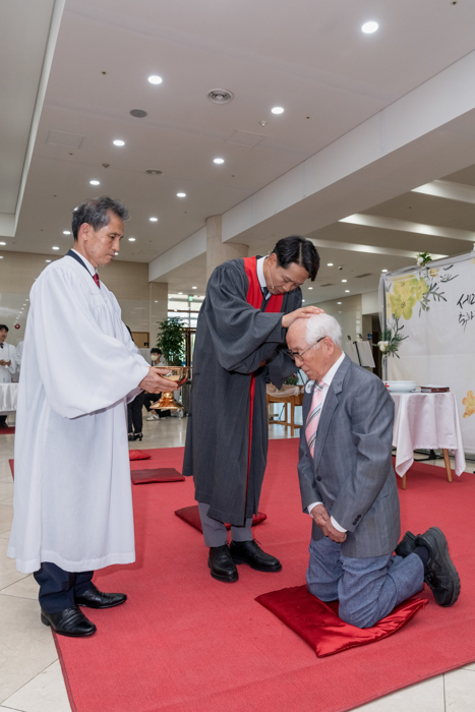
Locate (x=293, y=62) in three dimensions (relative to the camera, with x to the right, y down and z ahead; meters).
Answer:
(0.58, -3.04, 5.51)

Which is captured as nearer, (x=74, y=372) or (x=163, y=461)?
(x=74, y=372)

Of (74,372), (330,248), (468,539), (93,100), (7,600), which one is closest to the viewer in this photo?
(74,372)

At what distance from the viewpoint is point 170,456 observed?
6059 mm

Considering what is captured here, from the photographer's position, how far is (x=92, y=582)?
2.31 metres

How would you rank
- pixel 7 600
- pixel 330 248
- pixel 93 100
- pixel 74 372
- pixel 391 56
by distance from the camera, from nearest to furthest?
pixel 74 372
pixel 7 600
pixel 391 56
pixel 93 100
pixel 330 248

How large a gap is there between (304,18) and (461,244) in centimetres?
910

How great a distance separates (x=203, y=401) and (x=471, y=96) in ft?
14.9

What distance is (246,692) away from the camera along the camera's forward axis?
161 centimetres

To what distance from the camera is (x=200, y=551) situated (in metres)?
2.89

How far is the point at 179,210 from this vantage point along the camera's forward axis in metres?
10.4

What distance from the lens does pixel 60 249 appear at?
46.2 feet

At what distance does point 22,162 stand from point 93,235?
27.6ft

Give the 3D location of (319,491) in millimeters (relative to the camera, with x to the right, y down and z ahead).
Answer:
(327, 538, 2107)

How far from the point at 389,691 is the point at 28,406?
1554mm

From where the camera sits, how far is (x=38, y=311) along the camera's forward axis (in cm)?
198

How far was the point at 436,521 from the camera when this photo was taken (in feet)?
11.3

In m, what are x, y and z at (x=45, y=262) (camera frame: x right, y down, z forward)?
(-5.30, -2.57, 14.67)

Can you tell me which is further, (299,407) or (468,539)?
(299,407)

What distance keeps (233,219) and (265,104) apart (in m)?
3.91

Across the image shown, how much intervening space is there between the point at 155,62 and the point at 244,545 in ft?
16.5

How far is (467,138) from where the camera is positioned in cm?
585

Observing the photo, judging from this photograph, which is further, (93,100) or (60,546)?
(93,100)
